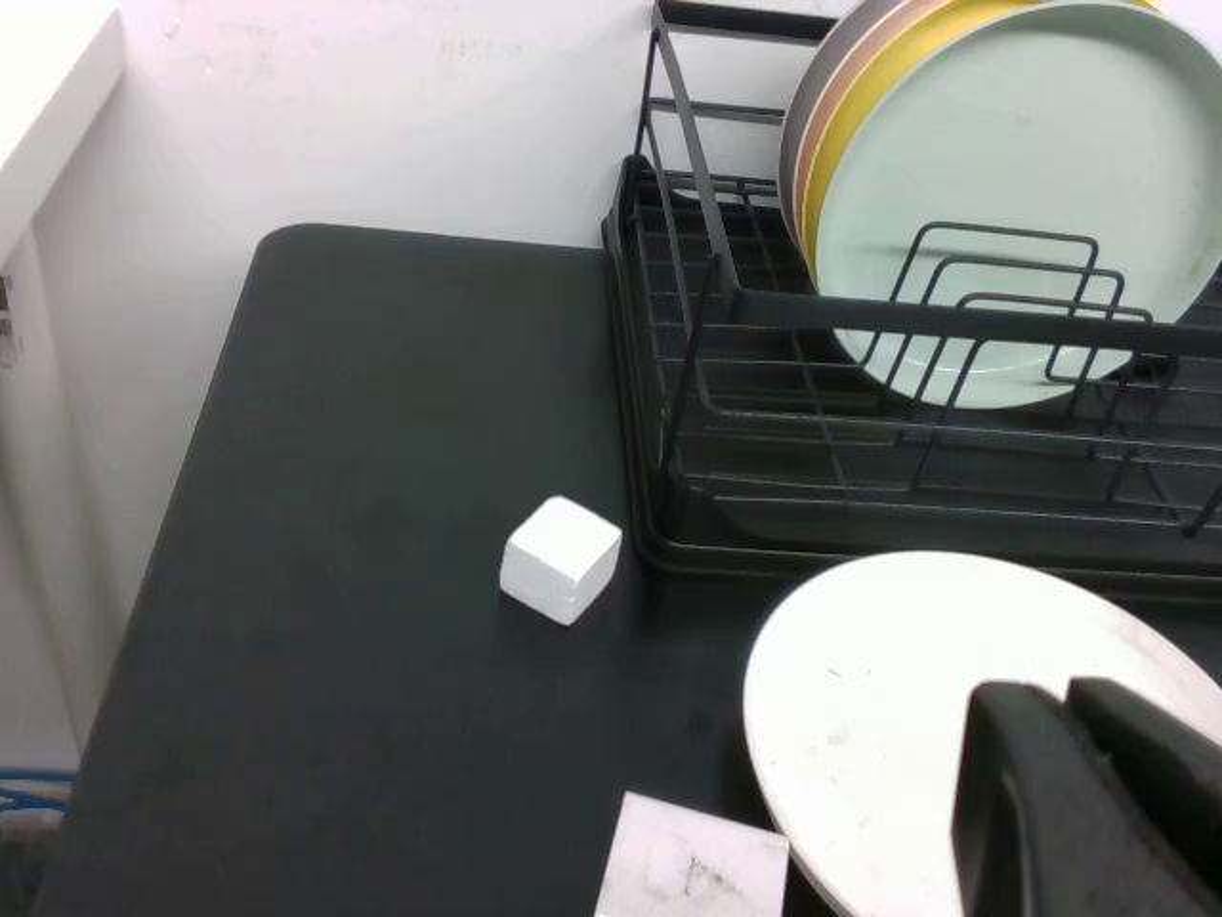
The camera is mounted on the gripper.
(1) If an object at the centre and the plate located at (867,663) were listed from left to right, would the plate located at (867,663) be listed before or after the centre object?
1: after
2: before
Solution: 1: after
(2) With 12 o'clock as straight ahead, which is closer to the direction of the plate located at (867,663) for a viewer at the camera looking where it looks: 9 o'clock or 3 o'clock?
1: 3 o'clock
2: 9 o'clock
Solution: 1: 3 o'clock
